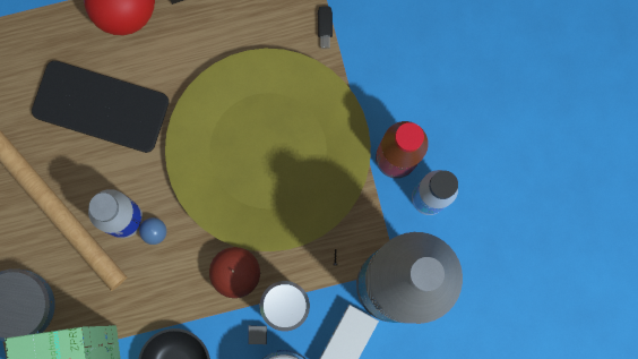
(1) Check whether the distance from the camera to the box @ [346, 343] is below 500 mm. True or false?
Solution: False.
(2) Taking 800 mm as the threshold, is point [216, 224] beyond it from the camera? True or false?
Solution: True.
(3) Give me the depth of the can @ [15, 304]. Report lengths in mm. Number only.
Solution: 1148
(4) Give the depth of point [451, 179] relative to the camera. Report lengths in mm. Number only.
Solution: 1090
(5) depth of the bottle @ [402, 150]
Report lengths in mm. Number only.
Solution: 1084
